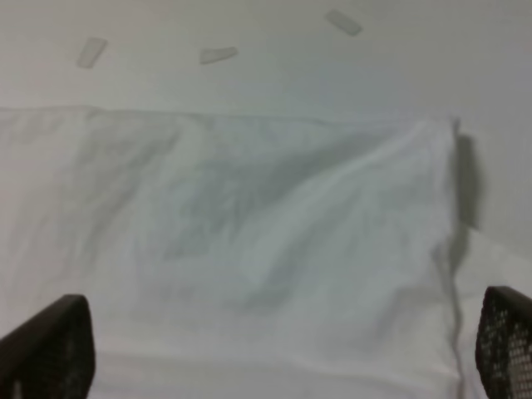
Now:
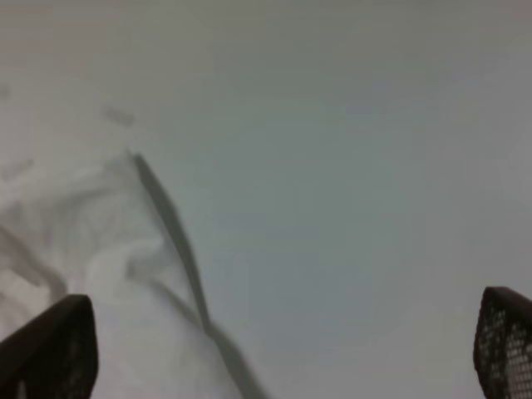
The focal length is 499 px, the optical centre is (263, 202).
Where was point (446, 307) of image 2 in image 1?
out of view
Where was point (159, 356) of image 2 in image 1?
[333, 306]
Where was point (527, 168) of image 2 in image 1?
out of view
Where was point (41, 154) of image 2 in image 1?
[248, 48]
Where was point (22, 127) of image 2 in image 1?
[234, 16]
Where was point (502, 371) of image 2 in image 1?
on the gripper
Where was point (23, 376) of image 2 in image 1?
on the gripper
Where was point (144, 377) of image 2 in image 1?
[311, 325]
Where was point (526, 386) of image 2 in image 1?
on the gripper
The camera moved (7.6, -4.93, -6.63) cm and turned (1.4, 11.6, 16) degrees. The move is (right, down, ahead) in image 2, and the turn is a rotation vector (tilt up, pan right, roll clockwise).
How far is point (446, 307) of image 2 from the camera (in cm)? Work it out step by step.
Same point in image 1: out of view, so can't triangulate
Depth ≈ 38.1 cm
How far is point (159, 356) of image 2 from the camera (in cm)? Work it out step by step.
Same point in image 1: (333, 306)
Lens distortion: small
Without the rotation = (333, 306) rotated by (-1.4, -11.6, -16) degrees = (260, 308)
Parallax in x = 260 − 159 = 101 px
Pixels from centre = 260 − 263 = -3 px
Depth = (focal length × move right − pixels from centre × move ahead) ÷ parallax = (499 × 7.6 − (-3) × (-6.63)) ÷ 101 = (3792.4 − 19.89) ÷ 101 = 3772.51 ÷ 101 = 37.4 cm
